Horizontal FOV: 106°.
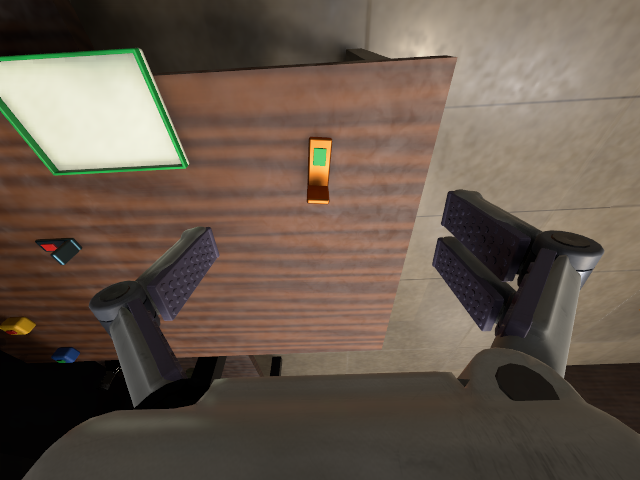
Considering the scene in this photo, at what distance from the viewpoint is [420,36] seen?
0.920 metres

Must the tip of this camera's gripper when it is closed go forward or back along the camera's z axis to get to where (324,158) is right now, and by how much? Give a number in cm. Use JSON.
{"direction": "forward", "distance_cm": 28.3}

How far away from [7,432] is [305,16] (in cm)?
234.7

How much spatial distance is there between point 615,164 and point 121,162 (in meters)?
2.107

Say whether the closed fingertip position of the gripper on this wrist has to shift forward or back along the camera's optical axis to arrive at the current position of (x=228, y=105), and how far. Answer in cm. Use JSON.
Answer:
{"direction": "forward", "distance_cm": 24.1}

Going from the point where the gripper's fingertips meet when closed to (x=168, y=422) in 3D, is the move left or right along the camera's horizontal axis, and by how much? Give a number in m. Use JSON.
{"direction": "left", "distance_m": 0.025}

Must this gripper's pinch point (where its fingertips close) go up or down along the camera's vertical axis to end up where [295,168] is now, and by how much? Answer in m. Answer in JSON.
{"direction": "up", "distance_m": 0.129}

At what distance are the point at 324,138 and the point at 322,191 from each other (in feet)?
0.288

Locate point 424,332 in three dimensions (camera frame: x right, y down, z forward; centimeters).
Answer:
(104.6, 92.6, 240.6)

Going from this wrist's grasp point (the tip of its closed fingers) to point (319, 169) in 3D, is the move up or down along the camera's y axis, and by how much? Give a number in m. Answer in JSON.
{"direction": "up", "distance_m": 0.124}

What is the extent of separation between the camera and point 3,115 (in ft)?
1.234

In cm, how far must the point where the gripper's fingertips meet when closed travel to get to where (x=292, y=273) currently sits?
51.2

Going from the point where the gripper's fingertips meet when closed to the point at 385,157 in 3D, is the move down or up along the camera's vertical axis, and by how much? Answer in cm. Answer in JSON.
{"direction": "up", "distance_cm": 14.5}

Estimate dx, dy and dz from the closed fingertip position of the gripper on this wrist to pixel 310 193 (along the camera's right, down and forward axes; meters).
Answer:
(-0.020, -0.080, 0.294)

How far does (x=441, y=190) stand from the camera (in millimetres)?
1358

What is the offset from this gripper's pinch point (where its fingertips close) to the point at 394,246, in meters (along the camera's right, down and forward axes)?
(0.174, 0.018, 0.441)

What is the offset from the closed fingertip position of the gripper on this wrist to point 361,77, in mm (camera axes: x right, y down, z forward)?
(57, -235, 220)

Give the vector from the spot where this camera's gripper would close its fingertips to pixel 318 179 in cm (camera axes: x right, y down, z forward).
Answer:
(-0.6, -10.9, 31.3)

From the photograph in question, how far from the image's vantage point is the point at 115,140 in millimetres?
396

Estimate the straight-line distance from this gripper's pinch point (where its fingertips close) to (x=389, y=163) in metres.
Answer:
0.357
